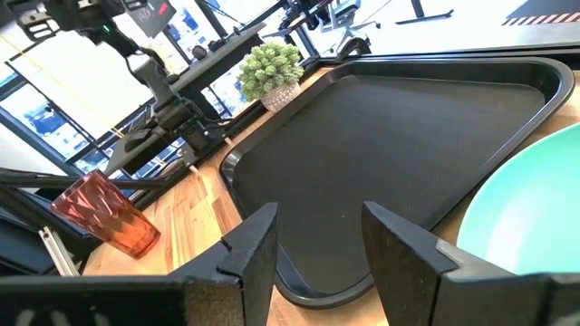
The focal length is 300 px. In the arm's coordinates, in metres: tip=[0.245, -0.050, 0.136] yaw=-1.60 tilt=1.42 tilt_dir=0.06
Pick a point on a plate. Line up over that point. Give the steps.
Plate: pixel (531, 204)
Going straight down, the gripper lands: below the picture
Offset right in the picture ~ 0.104 m
Offset up in the picture ~ 0.083 m
Picture right, in the arm's axes = (cos(yaw), sin(yaw)) = (cos(-1.60), sin(-1.60)) = (-0.029, -1.000)
Picture up, in the arm's axes = (-sin(yaw), cos(yaw)) = (1.000, -0.029)
Move = offset right * picture right + offset up * picture up = 0.104 * (-0.029, -1.000) + 0.083 * (1.000, -0.029) = (0.080, -0.106) m
Goal = tip + move = (0.245, -0.050) + (0.080, -0.106) = (0.325, -0.156) m
Length of the move = sqrt(0.080**2 + (-0.106)**2) = 0.133 m
Lined up before the move (within 0.02 m)? 0.133 >= 0.02, so no
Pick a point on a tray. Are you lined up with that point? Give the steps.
Tray: pixel (390, 155)
Going straight down, the gripper lands: below the picture
Offset right in the picture ~ 0.034 m
Offset up in the picture ~ 0.229 m
Picture right, in the arm's axes = (cos(yaw), sin(yaw)) = (cos(-1.60), sin(-1.60)) = (-0.029, -1.000)
Picture up, in the arm's axes = (-sin(yaw), cos(yaw)) = (1.000, -0.029)
Move = offset right * picture right + offset up * picture up = 0.034 * (-0.029, -1.000) + 0.229 * (1.000, -0.029) = (0.228, -0.041) m
Goal = tip + move = (0.245, -0.050) + (0.228, -0.041) = (0.473, -0.091) m
Length of the move = sqrt(0.228**2 + (-0.041)**2) = 0.232 m
Lined up (within 0.02 m)? 0.232 >= 0.02, so no
